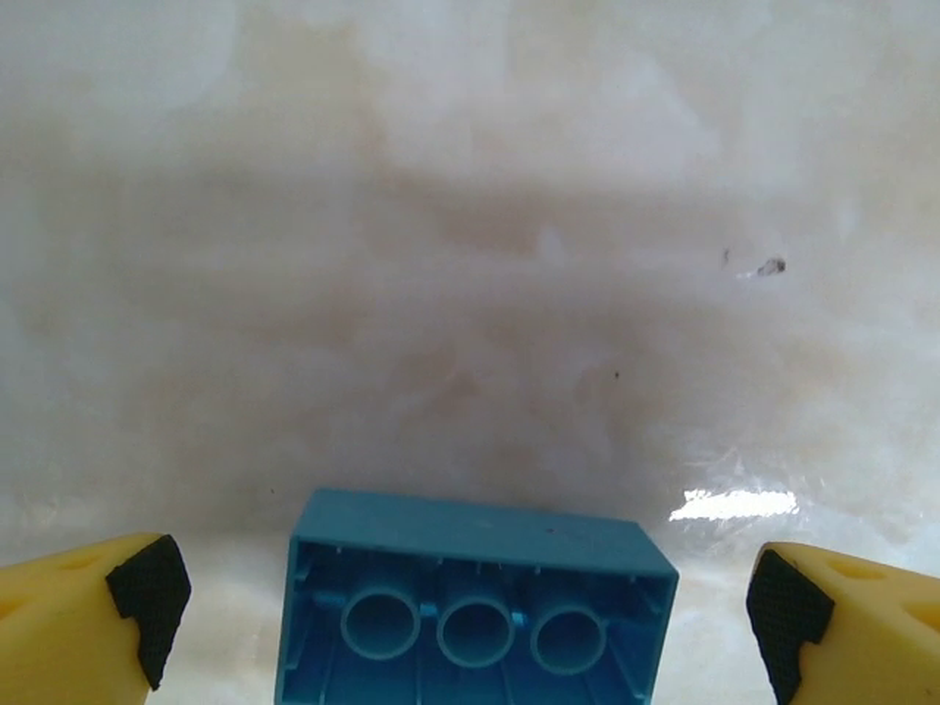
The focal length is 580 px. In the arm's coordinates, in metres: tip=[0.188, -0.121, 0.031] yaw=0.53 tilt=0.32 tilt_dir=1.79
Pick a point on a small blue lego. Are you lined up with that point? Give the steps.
Small blue lego: at (582, 608)
Spot straight below the gripper: (464, 563)
Offset right in the picture ≈ 0.020 m
Offset up in the picture ≈ -0.008 m
Picture right, in the arm's axes = (cos(yaw), sin(yaw)) = (cos(0.53), sin(0.53)) = (0.863, 0.506)
Picture up, in the arm's axes = (-sin(yaw), cos(yaw)) = (-0.506, 0.863)
Move = offset right * picture right + offset up * picture up = 0.020 * (0.863, 0.506) + (-0.008) * (-0.506, 0.863) = (0.021, 0.003) m
Target = tip + move = (0.188, -0.121) + (0.021, 0.003) = (0.209, -0.118) m
Length of the move = sqrt(0.021^2 + 0.003^2) = 0.021 m
Lined up (within 0.02 m)? 0.021 >= 0.02, so no
